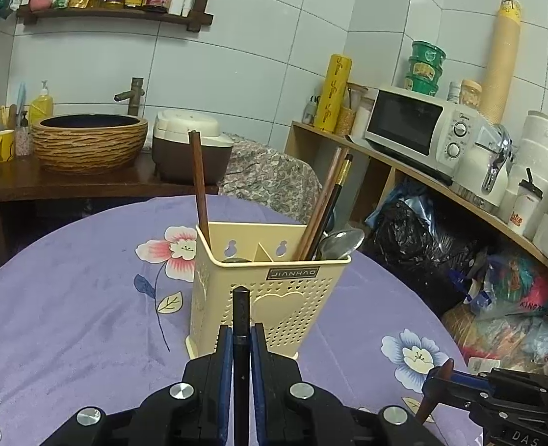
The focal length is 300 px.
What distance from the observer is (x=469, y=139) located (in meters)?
0.76

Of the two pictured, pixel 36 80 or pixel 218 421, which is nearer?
pixel 218 421

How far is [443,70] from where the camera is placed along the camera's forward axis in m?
1.03

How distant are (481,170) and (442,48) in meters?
0.85

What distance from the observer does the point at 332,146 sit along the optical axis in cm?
144.2

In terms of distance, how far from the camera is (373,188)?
4.130ft

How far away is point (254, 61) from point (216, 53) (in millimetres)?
178

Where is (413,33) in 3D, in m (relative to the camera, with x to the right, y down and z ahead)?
(0.639, -0.855, 1.042)

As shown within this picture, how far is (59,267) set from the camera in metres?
0.36

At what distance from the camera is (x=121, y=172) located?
794 mm

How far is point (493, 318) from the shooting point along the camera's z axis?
1.945 feet

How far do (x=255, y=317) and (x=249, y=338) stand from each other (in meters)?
0.17

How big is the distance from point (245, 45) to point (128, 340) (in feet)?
4.04

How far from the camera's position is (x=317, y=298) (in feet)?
0.97

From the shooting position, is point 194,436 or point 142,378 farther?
point 142,378

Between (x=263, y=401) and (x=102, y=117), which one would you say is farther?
(x=102, y=117)

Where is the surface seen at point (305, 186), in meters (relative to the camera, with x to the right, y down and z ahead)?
(0.108, -0.124, 1.025)

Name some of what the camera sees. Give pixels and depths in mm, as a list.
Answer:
- black chopstick (241,418): 98 mm
